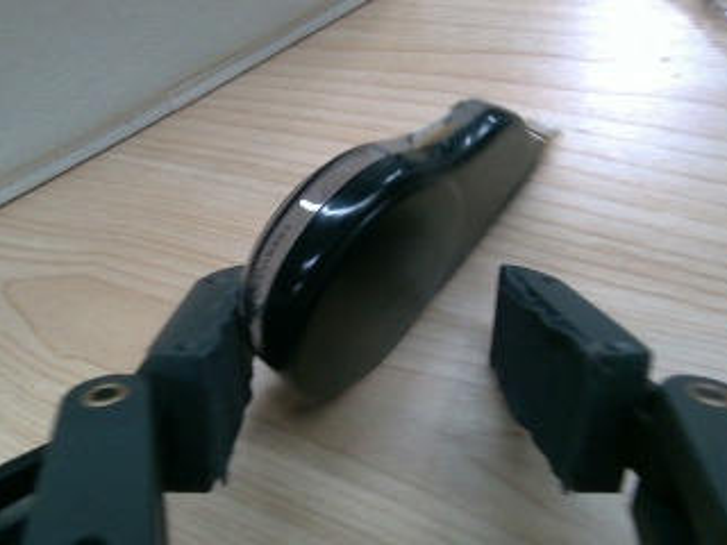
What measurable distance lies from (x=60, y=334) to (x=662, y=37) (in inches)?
7.86

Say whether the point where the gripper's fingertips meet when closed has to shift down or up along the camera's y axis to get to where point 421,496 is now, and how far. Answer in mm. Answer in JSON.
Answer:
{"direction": "down", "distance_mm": 37}

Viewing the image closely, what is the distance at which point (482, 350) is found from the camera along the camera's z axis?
11.2 cm

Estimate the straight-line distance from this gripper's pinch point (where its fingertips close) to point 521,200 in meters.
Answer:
0.05

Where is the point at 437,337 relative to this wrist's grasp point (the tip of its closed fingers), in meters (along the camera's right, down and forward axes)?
(0.015, 0.008, 0.002)

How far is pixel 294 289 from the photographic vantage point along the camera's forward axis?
0.07 m

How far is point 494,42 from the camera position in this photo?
0.17 m

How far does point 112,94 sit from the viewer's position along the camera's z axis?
0.477 feet

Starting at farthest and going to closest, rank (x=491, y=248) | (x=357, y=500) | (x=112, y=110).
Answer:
(x=112, y=110), (x=491, y=248), (x=357, y=500)

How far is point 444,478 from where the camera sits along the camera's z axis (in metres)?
0.10

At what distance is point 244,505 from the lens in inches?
3.87

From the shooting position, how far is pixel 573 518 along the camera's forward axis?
92 millimetres

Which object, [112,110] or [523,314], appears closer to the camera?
[523,314]

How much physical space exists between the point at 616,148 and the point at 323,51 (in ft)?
0.34

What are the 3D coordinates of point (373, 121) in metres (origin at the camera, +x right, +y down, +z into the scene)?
(0.003, -0.047, 0.154)

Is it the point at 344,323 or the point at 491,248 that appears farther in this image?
the point at 491,248

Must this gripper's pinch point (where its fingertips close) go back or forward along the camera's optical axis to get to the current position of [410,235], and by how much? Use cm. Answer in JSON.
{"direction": "back", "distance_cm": 2.9}

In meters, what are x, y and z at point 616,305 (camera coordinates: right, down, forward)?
(0.057, 0.007, 0.115)

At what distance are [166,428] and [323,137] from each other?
0.11 meters

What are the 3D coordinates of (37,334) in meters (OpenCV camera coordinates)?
(-0.086, 0.016, 0.124)

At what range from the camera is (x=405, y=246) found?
0.08 metres

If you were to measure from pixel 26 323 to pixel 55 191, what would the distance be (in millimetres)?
48

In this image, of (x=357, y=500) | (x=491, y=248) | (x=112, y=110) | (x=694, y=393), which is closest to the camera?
(x=694, y=393)

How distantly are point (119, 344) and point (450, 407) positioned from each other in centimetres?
8.2

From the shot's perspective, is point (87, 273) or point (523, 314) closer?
point (523, 314)

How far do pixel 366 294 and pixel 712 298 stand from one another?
8.3cm

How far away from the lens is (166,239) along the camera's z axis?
0.450 ft
